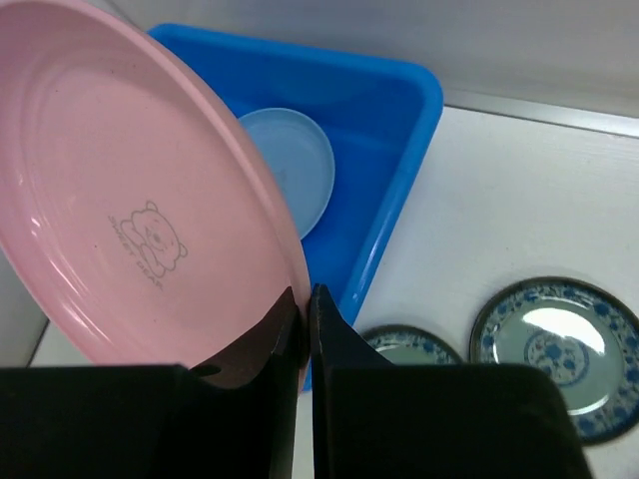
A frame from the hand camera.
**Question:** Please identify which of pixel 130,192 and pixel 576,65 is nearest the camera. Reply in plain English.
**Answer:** Out of pixel 130,192 and pixel 576,65, closest to the camera is pixel 130,192.

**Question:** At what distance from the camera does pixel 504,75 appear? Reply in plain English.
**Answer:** From the lens, pixel 504,75 is about 407mm away.

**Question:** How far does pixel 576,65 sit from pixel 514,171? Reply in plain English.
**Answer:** Straight-line distance, pixel 514,171 to pixel 576,65: 112mm.

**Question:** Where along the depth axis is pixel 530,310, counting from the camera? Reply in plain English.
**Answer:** The picture puts pixel 530,310 at a depth of 387mm.

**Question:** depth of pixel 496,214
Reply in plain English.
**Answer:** The camera is separated from pixel 496,214 by 423mm.

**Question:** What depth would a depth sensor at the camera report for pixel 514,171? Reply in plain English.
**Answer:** From the viewpoint of this photo, pixel 514,171 is 427mm away.

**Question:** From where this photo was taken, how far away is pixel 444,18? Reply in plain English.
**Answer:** In this image, the depth of pixel 444,18 is roughly 363mm.

